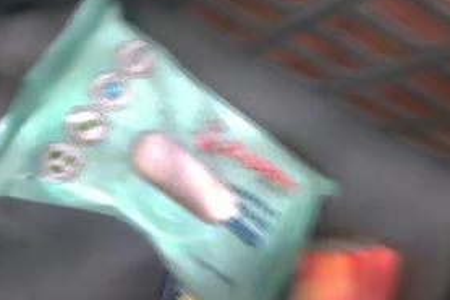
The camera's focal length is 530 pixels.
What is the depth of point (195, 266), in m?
0.20
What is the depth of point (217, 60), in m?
0.23
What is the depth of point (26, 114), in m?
0.18
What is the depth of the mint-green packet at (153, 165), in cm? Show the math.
True size ~ 12.2 cm
Opposite edges: (25, 79), (295, 261)
Size in pixels = sqrt((295 - 25)**2 + (261 - 79)**2) = 326 px
Depth = focal length * true size / size in pixels = 530 * 12.2 / 326 = 19.8 cm
